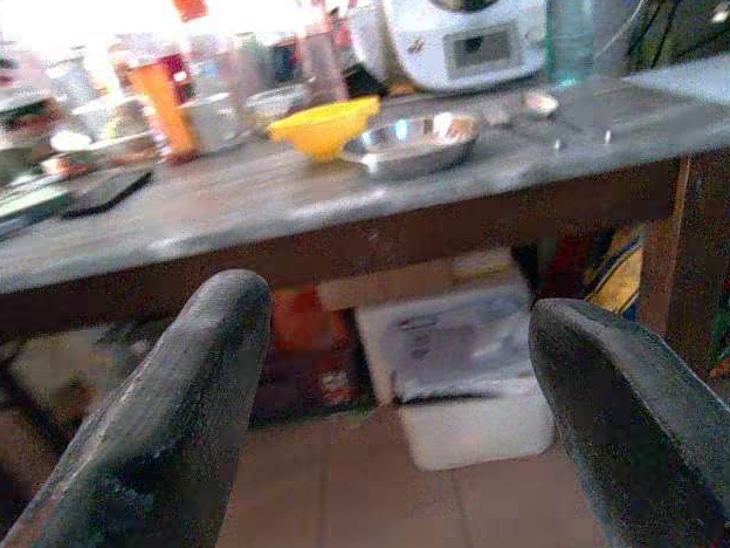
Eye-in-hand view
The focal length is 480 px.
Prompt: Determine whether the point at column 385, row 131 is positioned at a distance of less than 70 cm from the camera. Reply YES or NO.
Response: YES

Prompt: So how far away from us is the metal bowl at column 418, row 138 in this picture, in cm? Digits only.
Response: 57.0

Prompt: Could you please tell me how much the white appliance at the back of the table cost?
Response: I'm sorry, but the photo can't tell me what the appliance cost.

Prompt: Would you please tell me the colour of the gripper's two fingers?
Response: The gripper's two fingers are dark grey, close to black.

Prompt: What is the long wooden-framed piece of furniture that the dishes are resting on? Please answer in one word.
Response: Table

